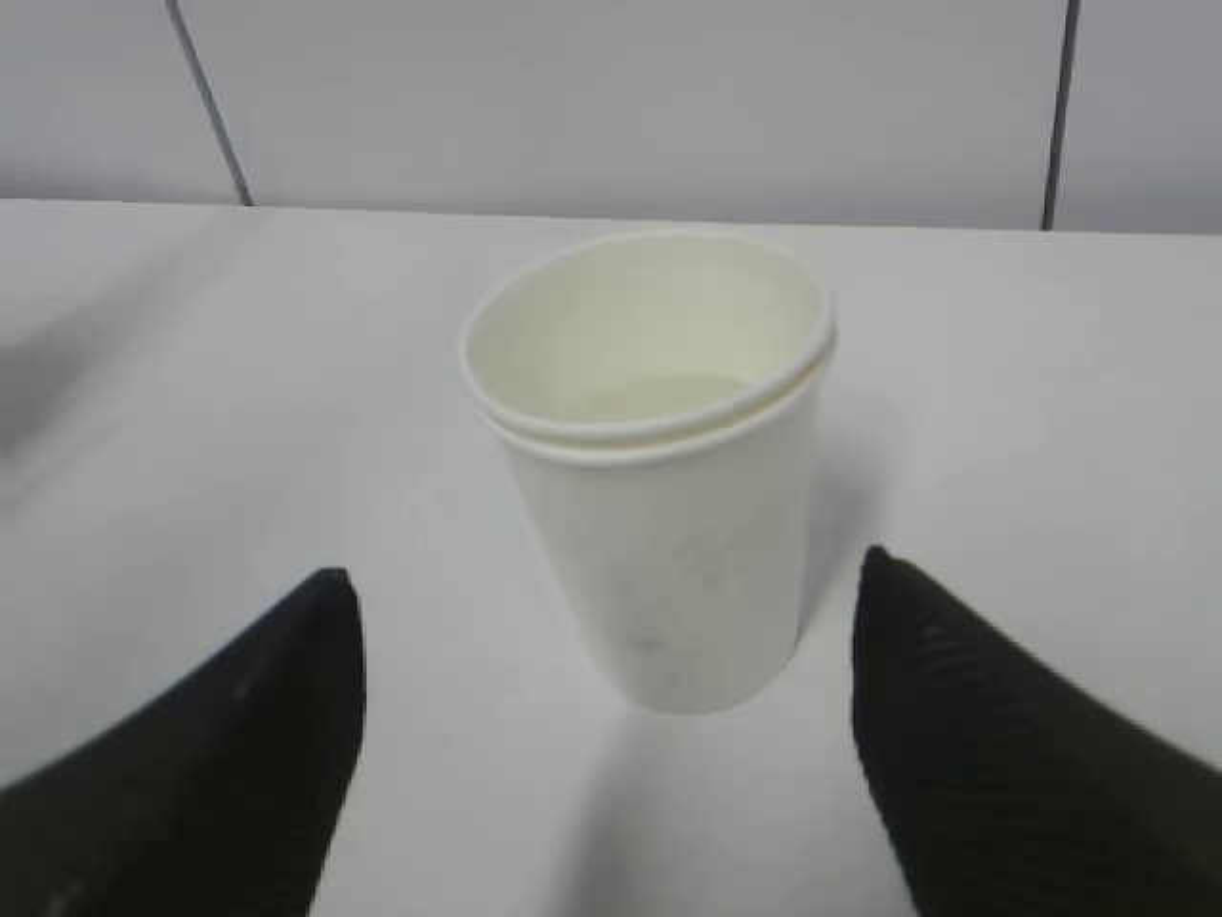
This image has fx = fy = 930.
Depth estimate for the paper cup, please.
22.5 centimeters.
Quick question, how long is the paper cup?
10.3 centimeters.
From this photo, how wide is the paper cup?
5.8 centimeters.
